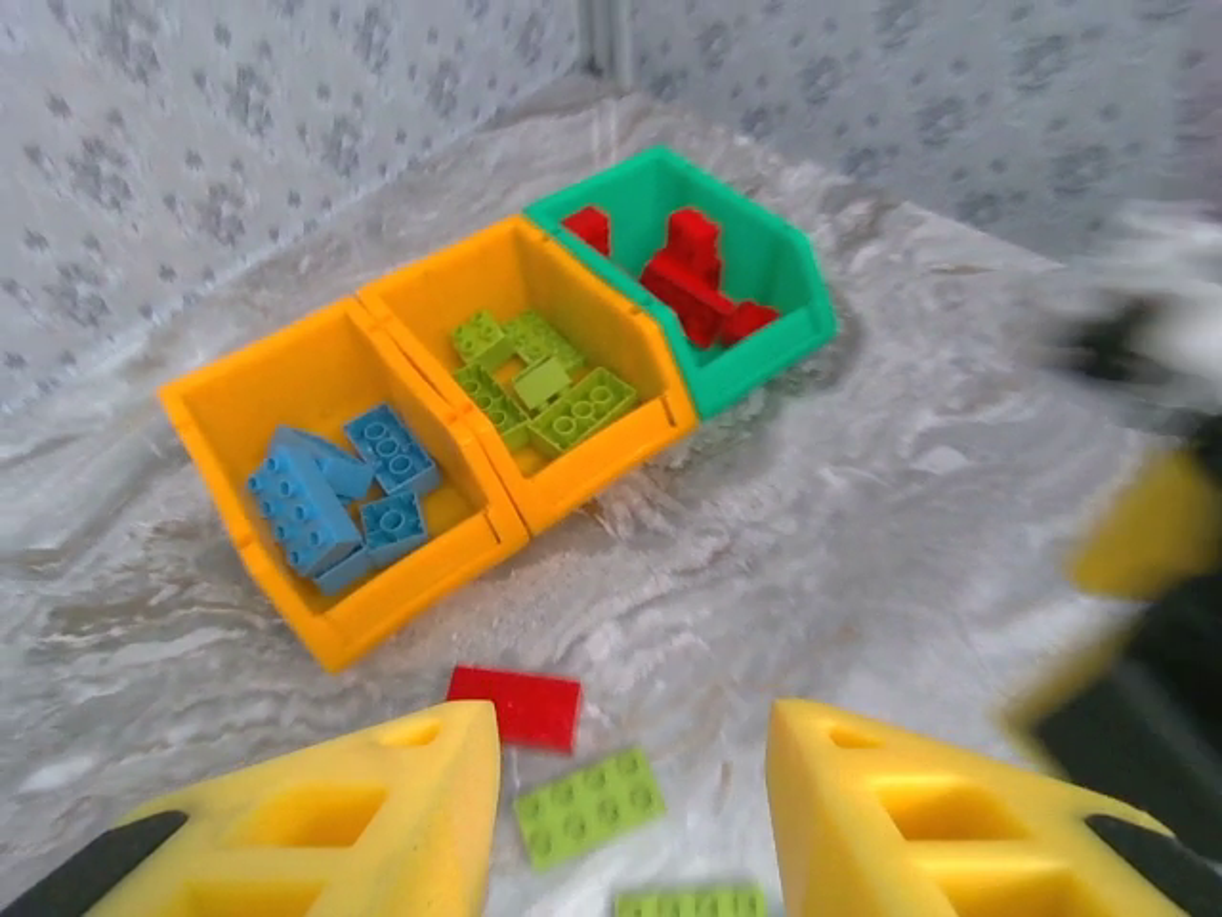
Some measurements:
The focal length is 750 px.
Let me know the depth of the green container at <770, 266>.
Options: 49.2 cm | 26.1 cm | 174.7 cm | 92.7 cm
49.2 cm
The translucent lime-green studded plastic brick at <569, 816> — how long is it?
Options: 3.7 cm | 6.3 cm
6.3 cm
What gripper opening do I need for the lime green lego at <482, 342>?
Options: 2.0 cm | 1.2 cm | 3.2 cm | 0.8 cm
3.2 cm
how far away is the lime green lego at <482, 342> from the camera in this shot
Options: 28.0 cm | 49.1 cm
49.1 cm
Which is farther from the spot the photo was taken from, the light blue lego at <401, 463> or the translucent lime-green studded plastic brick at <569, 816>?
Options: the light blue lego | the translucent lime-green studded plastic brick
the light blue lego
